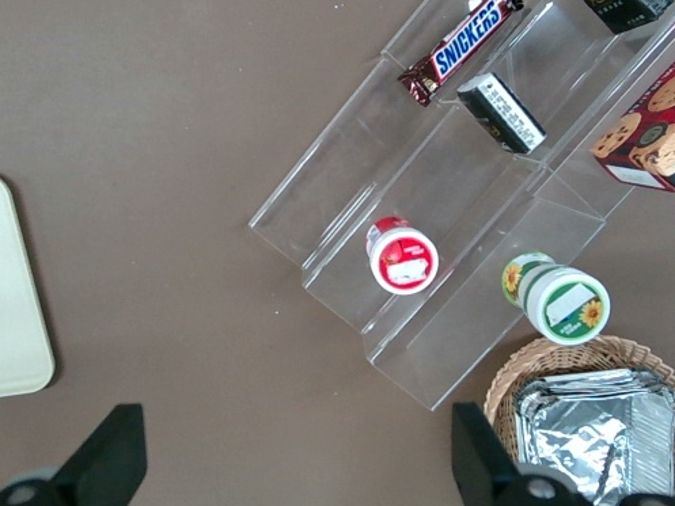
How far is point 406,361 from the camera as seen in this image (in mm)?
590

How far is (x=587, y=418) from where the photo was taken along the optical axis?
0.619 meters

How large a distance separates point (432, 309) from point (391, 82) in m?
0.247

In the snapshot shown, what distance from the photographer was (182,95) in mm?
571

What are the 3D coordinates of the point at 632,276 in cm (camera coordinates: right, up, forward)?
(34.5, -2.7, 63.8)

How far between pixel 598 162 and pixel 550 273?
11.6 centimetres

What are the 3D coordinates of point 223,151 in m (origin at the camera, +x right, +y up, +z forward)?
(-0.126, 0.112, 0.588)

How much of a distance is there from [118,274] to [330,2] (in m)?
0.382

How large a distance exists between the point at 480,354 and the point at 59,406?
1.612ft

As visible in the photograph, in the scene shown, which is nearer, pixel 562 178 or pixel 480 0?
pixel 562 178

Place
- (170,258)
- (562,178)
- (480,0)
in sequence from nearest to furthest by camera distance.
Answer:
(562,178) → (480,0) → (170,258)

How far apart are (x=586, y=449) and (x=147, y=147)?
0.592 m

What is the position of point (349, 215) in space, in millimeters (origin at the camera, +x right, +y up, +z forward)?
(13, 43, 599)

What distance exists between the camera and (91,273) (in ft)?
2.018

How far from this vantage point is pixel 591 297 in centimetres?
37.5

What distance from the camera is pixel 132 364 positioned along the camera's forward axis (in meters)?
0.643

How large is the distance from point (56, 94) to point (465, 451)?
1.940ft

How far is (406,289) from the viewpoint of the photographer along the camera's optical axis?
0.407 metres

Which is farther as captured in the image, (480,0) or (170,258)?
(170,258)

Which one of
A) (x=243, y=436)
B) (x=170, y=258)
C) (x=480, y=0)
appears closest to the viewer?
(x=480, y=0)

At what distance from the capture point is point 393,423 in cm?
67.1

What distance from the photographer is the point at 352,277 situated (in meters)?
0.604
